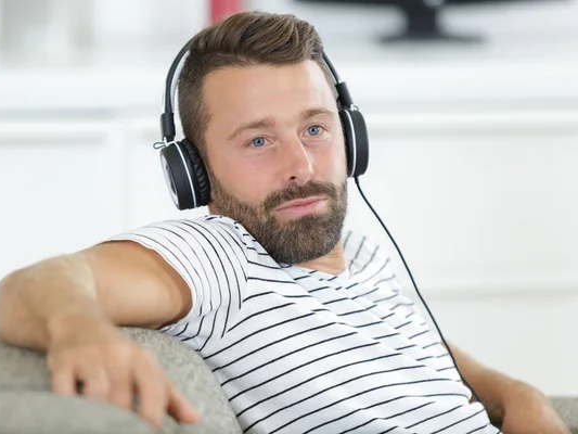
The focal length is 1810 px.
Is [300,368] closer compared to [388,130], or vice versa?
[300,368]

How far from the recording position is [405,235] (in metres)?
3.96

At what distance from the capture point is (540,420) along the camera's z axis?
252 cm

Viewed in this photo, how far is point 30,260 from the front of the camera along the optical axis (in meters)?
3.82

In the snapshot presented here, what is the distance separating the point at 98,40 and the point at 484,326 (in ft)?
4.70

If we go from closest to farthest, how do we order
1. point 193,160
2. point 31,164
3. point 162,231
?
point 162,231
point 193,160
point 31,164

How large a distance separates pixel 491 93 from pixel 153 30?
1.38m

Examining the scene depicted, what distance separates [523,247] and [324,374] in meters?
1.98

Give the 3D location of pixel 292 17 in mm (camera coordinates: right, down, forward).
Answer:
(5, -279, 2538)

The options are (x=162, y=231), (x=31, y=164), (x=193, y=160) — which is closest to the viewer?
(x=162, y=231)

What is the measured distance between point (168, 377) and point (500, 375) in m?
1.25

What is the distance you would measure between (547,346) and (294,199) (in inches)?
73.9

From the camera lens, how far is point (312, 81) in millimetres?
2430

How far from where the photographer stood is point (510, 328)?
4.07m

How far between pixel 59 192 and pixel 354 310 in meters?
1.60

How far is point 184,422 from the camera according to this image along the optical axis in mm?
1414

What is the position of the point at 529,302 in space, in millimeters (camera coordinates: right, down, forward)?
(540, 191, 4059)

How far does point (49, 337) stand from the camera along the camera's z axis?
1.52m

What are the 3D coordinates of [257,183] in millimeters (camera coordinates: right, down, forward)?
(-41, -43, 2361)

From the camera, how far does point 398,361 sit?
2225 millimetres

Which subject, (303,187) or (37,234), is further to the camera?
(37,234)

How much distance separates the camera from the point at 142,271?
186cm

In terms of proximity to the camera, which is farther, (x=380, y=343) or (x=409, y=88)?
(x=409, y=88)
